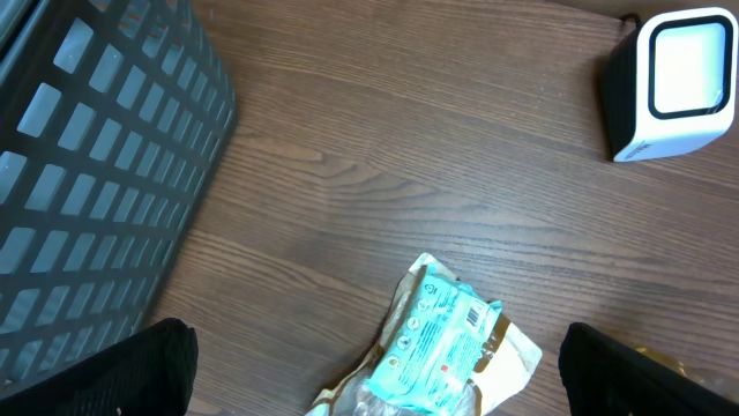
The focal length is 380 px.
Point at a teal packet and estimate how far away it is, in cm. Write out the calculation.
Position in the image: (422, 373)
Edges: (398, 326), (474, 365)
Apparent size = √((474 - 398)² + (365 - 326)²) = 85 px
Actual size ≈ 7.6 cm
Depth = focal length · actual size / apparent size = 380 · 7.6 / 85 = 34.0 cm
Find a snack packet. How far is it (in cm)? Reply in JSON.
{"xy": [453, 358], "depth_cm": 33.2}
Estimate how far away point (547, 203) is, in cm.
39.7
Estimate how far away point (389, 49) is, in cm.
43.2
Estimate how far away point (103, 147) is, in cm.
22.7
